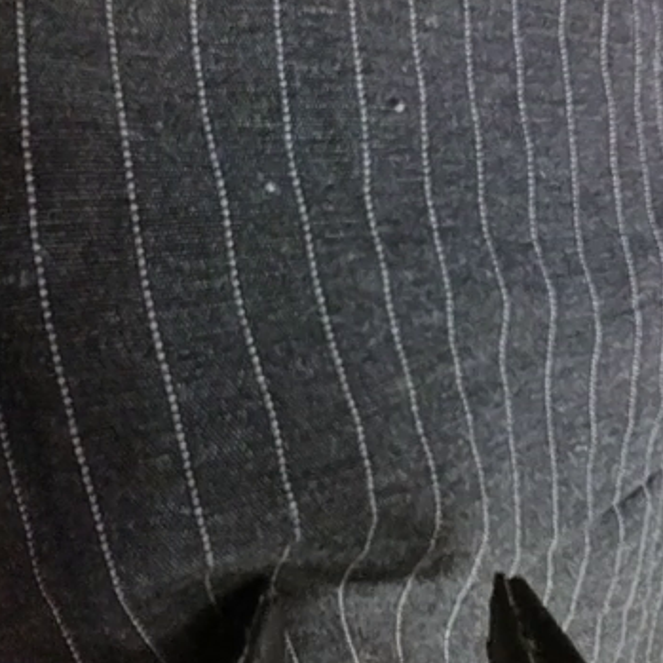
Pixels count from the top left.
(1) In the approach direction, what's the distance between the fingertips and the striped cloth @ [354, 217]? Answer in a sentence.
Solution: The axial distance from the jaws to the striped cloth @ [354, 217] is 2.1 centimeters.
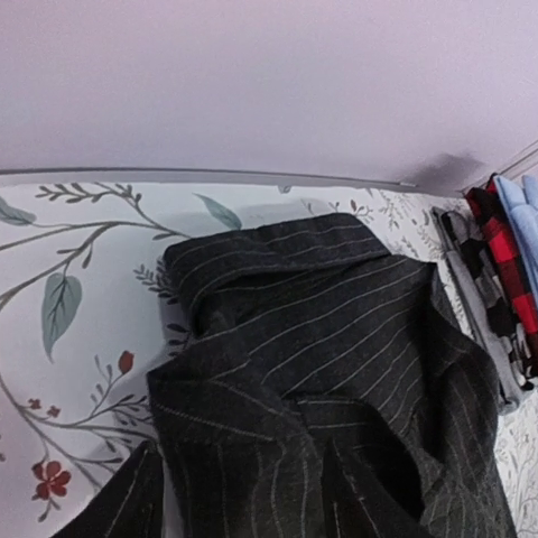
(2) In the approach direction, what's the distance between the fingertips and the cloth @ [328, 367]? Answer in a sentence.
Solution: The axial distance from the jaws to the cloth @ [328, 367] is 7.3 centimeters.
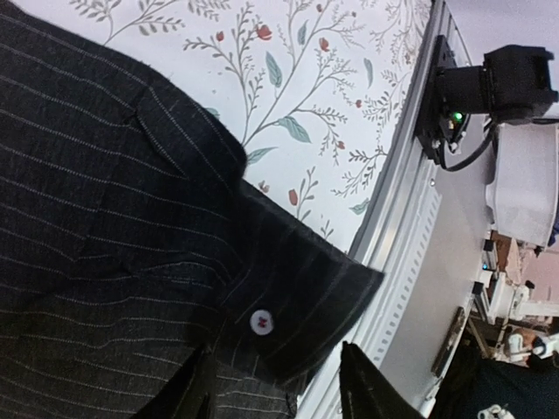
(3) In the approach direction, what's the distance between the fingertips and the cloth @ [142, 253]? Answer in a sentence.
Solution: The axial distance from the jaws to the cloth @ [142, 253] is 3.9 centimeters.
